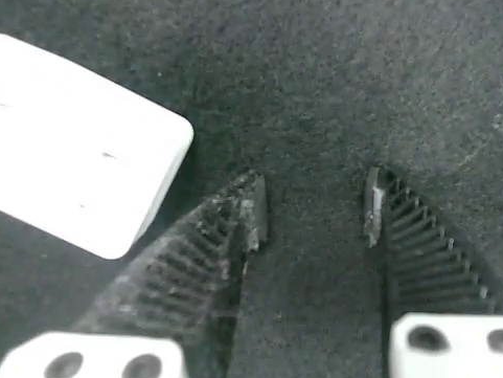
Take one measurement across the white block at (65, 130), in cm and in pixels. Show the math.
Real span ≈ 3.3 cm
Edges: (24, 221), (92, 72)
Span in the image = √((92 − 24)² + (221 − 72)²) = 164 px
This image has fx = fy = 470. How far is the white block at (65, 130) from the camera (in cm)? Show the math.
Distance = focal length × real span / span in the image = 470 × 3.3 / 164 = 9.5 cm
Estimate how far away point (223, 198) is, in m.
0.109
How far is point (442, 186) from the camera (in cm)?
12.3
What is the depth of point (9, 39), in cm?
10.3
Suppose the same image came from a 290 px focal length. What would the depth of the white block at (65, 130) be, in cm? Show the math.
Distance = focal length × real span / span in the image = 290 × 3.3 / 164 = 5.8 cm
